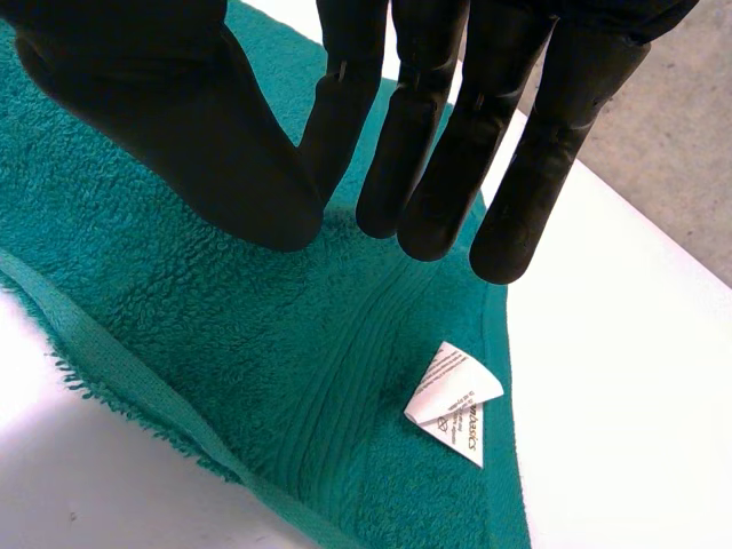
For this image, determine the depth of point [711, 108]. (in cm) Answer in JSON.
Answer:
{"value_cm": 50.3}
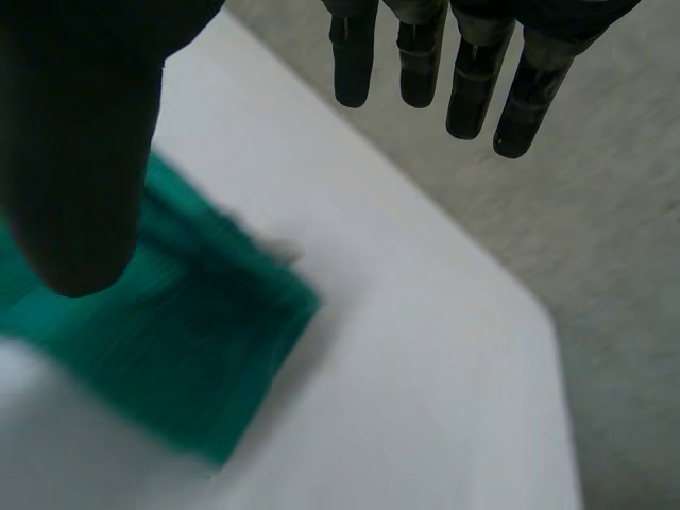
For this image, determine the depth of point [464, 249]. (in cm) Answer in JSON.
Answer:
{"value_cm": 58.1}
